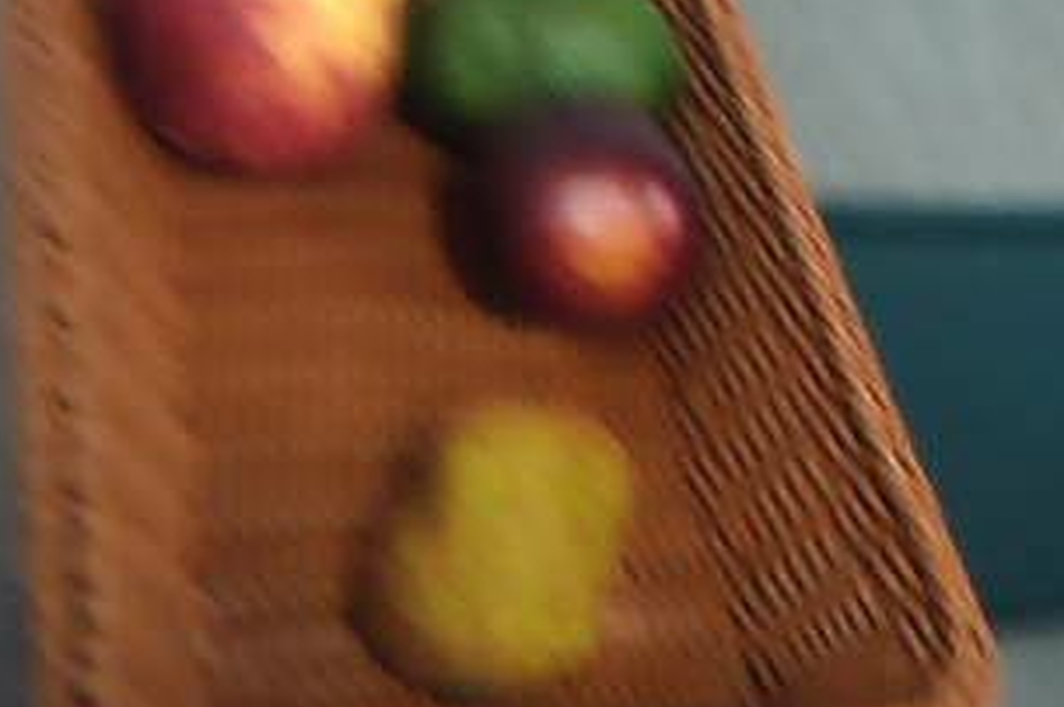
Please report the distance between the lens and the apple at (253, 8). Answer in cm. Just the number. 38.2
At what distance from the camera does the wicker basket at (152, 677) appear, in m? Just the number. 0.309
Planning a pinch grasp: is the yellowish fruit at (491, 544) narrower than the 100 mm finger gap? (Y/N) Y
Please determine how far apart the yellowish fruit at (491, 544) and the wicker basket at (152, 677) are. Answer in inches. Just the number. 2.8
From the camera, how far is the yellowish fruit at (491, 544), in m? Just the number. 0.334
